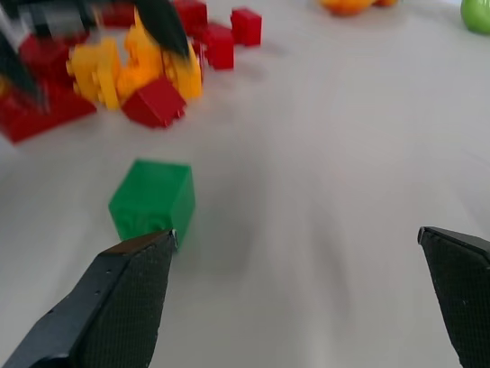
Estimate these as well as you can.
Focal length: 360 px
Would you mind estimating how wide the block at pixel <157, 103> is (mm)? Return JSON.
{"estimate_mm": 38}
